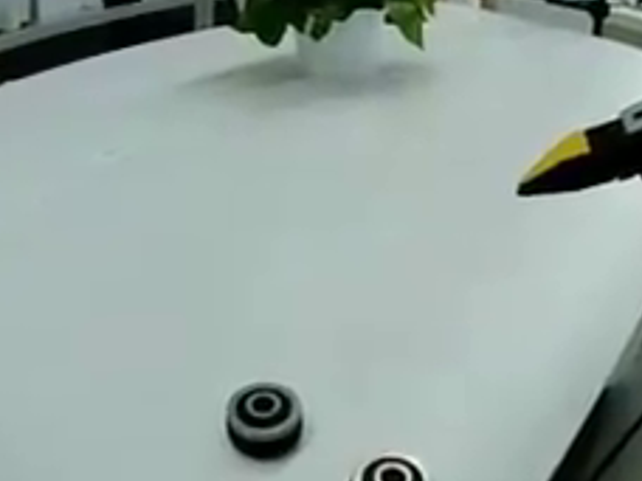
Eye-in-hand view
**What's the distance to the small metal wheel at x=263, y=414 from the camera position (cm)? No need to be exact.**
Looks like 31 cm.

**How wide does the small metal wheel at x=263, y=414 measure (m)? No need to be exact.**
About 0.04 m across.

